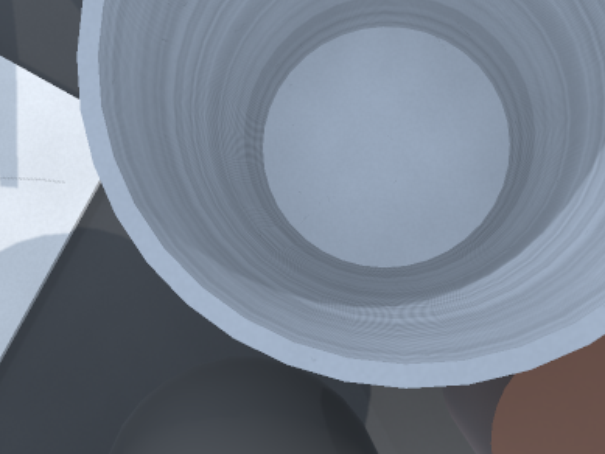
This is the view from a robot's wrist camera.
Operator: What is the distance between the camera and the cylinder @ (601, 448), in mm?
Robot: 121mm
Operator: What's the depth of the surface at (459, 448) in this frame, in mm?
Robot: 191mm
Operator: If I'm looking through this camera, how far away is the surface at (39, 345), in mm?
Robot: 199mm
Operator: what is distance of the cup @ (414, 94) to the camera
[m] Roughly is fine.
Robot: 0.19m
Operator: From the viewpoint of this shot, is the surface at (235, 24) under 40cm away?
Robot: yep
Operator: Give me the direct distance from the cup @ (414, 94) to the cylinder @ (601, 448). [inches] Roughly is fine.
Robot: 4in
